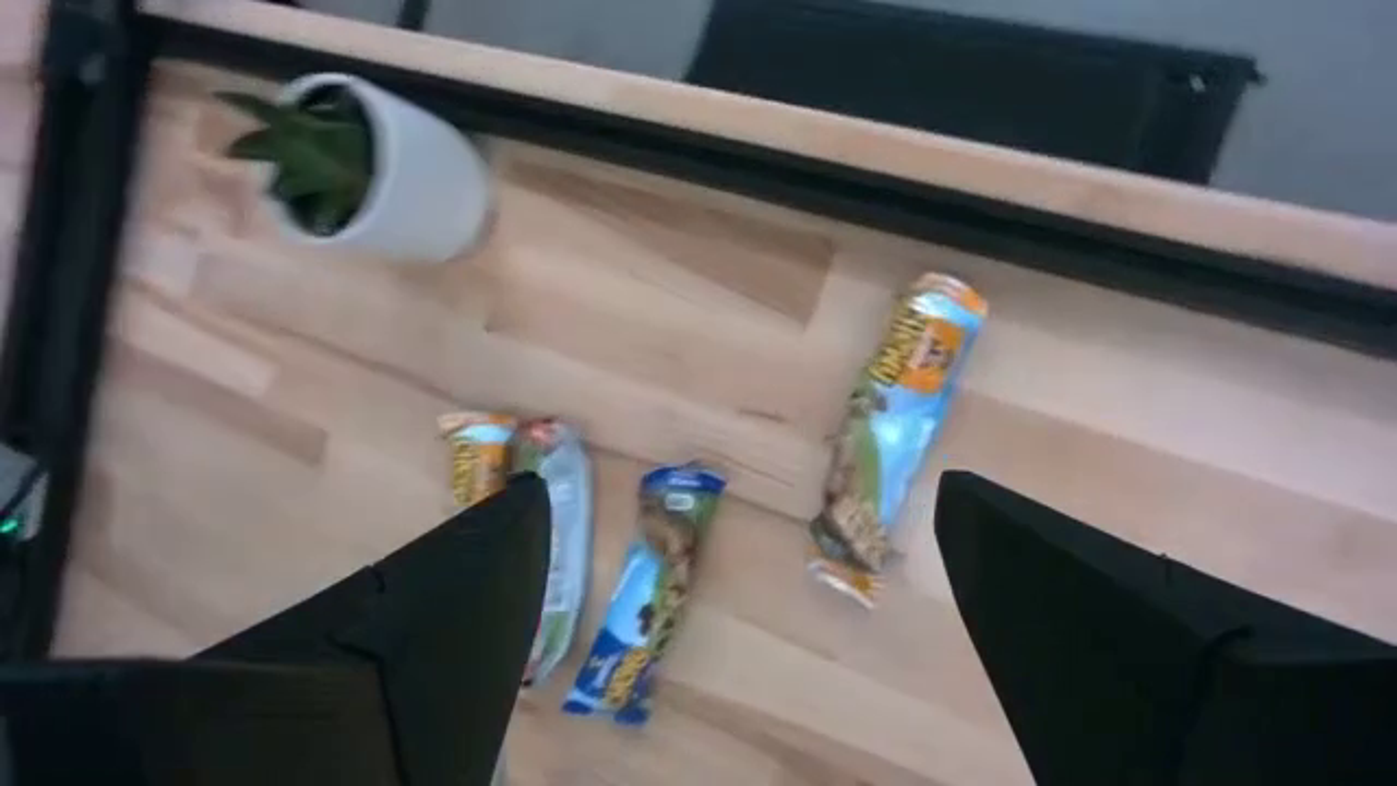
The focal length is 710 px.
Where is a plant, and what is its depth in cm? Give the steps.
Pixel: (313, 143)
Opposite edges: (293, 104), (298, 220)
Apparent size = √((298 − 293)² + (220 − 104)²) = 116 px
True size ≈ 5.0 cm
Depth = focal length × true size ÷ apparent size = 710 × 5.0 ÷ 116 = 30.6 cm
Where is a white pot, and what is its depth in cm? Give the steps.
Pixel: (420, 219)
Opposite edges: (367, 252), (392, 95)
Apparent size = √((392 − 367)² + (252 − 95)²) = 159 px
True size ≈ 7.0 cm
Depth = focal length × true size ÷ apparent size = 710 × 7.0 ÷ 159 = 31.3 cm
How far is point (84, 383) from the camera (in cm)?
47.0
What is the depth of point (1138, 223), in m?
0.26
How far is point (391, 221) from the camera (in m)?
0.32
